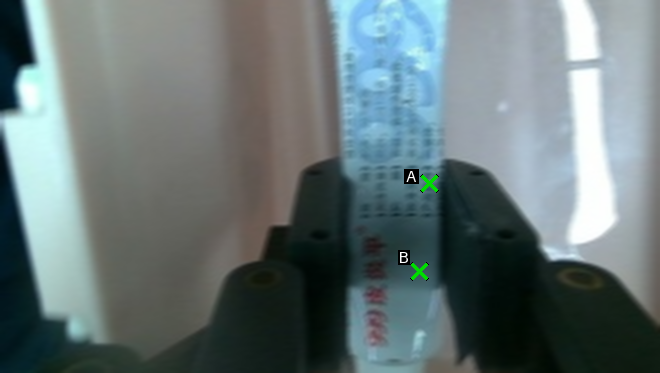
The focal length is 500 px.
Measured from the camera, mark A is 9.4 centimetres away.
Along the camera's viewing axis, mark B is 9.9 centimetres out.
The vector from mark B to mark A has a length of 1.9 centimetres.
